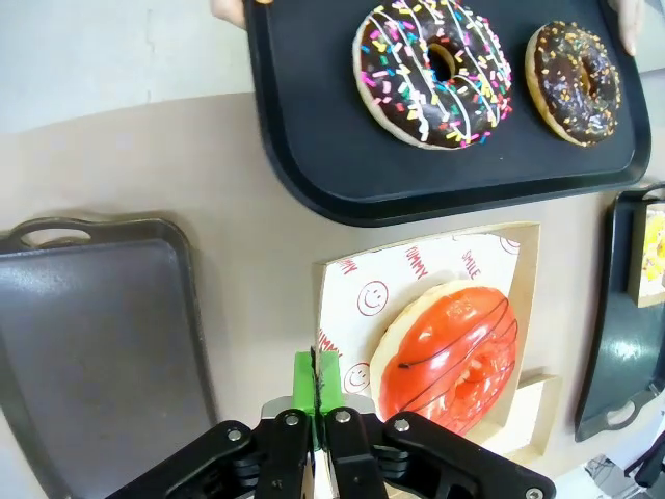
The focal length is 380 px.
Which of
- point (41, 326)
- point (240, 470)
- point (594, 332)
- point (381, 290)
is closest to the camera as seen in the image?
point (240, 470)

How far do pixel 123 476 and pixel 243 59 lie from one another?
48.2 centimetres

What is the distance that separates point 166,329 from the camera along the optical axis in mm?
331

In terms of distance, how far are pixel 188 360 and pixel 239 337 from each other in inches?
2.26

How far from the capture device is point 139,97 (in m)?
0.293

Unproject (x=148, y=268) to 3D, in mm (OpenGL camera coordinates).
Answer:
(-169, -13, -320)

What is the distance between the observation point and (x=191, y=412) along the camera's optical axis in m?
0.350

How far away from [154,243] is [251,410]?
194 millimetres

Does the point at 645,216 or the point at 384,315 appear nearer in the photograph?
the point at 384,315

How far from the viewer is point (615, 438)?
506mm

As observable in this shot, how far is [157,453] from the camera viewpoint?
35.2cm

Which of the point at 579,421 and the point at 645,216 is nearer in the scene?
the point at 645,216

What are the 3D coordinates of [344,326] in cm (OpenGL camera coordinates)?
(0.6, -3.0, -15.6)

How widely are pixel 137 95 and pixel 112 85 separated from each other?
3.0cm

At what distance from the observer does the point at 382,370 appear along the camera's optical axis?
16.1 centimetres

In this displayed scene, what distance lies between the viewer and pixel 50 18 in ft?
0.838

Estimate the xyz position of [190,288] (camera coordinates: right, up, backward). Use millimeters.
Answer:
(-125, -30, -320)

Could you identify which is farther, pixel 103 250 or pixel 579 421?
pixel 579 421

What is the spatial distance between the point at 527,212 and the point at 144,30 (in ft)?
1.437

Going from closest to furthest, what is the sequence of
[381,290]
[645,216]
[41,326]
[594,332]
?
1. [381,290]
2. [41,326]
3. [645,216]
4. [594,332]

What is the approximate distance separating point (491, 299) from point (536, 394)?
373 mm

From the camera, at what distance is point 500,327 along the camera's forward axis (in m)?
0.165

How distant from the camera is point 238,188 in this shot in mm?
323
